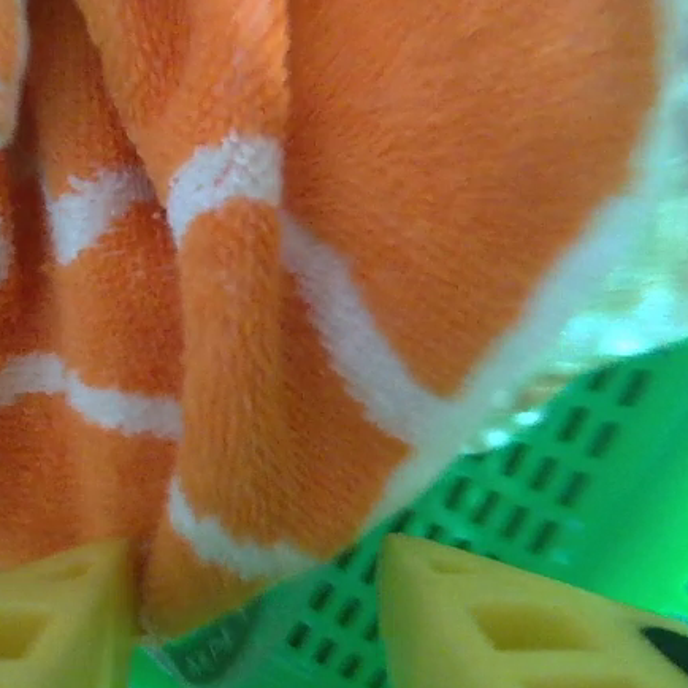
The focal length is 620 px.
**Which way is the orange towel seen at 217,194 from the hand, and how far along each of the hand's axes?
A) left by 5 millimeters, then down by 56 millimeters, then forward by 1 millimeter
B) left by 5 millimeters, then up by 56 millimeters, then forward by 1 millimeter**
B

